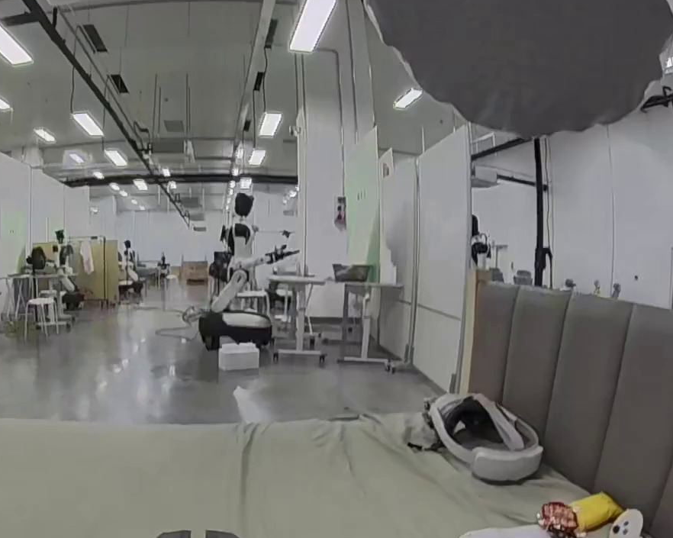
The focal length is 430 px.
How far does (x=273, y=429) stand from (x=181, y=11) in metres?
6.75

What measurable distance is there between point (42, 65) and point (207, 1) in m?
2.74

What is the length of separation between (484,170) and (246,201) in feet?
22.55

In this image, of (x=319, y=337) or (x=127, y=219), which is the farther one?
(x=127, y=219)

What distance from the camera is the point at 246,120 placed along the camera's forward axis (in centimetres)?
751.3

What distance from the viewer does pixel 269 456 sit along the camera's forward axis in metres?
0.78

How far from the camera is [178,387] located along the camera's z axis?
281.9cm

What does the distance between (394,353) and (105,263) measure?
4.84 m

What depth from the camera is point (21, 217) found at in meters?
6.11

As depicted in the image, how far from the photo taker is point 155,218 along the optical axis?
684.9cm

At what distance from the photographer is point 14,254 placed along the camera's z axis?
231.89 inches

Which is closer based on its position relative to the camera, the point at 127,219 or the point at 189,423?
the point at 189,423

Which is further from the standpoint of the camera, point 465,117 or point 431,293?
point 431,293

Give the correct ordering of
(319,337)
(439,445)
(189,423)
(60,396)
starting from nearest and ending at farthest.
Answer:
(439,445) < (189,423) < (60,396) < (319,337)

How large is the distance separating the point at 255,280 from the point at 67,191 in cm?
414.5

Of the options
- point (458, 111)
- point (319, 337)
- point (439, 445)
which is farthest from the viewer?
point (319, 337)

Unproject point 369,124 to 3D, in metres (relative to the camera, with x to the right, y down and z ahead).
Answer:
(0.573, -2.122, 6.377)

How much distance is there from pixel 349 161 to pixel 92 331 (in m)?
3.66

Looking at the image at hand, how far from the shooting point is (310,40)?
4661 mm

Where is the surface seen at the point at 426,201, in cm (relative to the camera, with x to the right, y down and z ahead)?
(71.1, -53.4, 341.4)

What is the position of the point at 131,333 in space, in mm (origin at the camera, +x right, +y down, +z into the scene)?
(-2427, 728, 4731)

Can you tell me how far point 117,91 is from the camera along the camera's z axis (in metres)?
6.85

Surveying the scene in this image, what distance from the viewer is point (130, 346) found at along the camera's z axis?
4.11 metres
